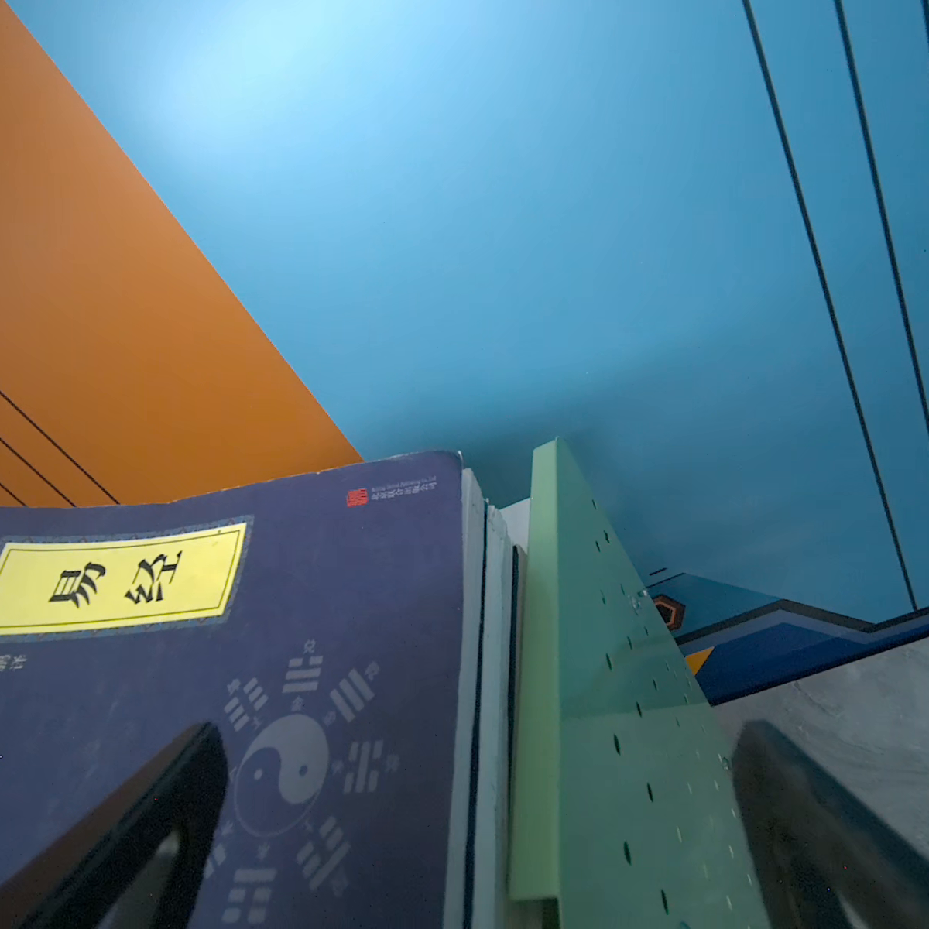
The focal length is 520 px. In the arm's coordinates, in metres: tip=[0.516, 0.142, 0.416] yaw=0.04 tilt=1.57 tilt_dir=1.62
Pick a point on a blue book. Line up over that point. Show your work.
Blue book: at (300, 611)
Spot straight below the gripper: (581, 869)
Offset right in the image ≈ -0.064 m
Offset up in the image ≈ 0.069 m
Image right, in the arm's axes = (cos(yaw), sin(yaw)) = (cos(0.04), sin(0.04)) = (0.999, 0.040)
Image up, in the arm's axes = (-sin(yaw), cos(yaw)) = (-0.040, 0.999)
Move = offset right × image right + offset up × image up = -0.064 × (0.999, 0.040) + 0.069 × (-0.040, 0.999) = (-0.067, 0.066) m
Goal = tip + move = (0.516, 0.142) + (-0.067, 0.066) = (0.449, 0.208) m
Length of the move = √((-0.067)² + 0.066²) = 0.094 m
Lined up already (within 0.02 m)? 0.094 ≥ 0.02, so no
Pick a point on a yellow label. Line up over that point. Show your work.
Yellow label: at (166, 578)
Spot straight below the gripper: (581, 869)
Offset right in the image ≈ -0.110 m
Offset up in the image ≈ 0.085 m
Image right, in the arm's axes = (cos(yaw), sin(yaw)) = (cos(0.04), sin(0.04)) = (0.999, 0.040)
Image up, in the arm's axes = (-sin(yaw), cos(yaw)) = (-0.040, 0.999)
Move = offset right × image right + offset up × image up = -0.110 × (0.999, 0.040) + 0.085 × (-0.040, 0.999) = (-0.113, 0.081) m
Goal = tip + move = (0.516, 0.142) + (-0.113, 0.081) = (0.403, 0.223) m
Length of the move = √((-0.113)² + 0.081²) = 0.139 m
Lined up already (within 0.02 m)? 0.139 ≥ 0.02, so no
